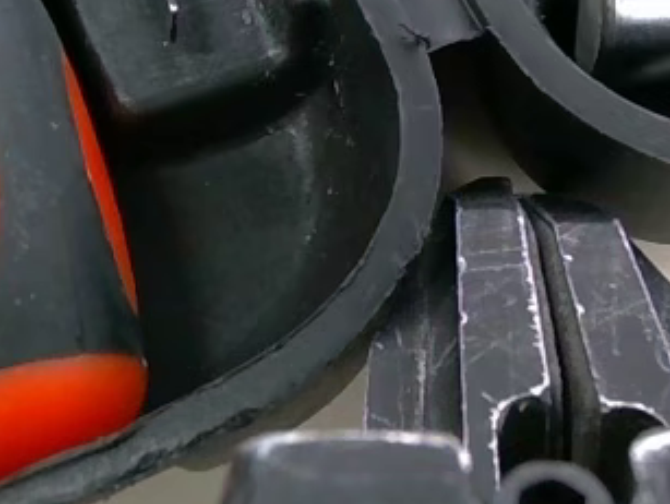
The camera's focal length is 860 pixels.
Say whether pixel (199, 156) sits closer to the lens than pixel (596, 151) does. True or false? false
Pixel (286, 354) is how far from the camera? 72 millimeters
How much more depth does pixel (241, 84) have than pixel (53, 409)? 24 millimeters
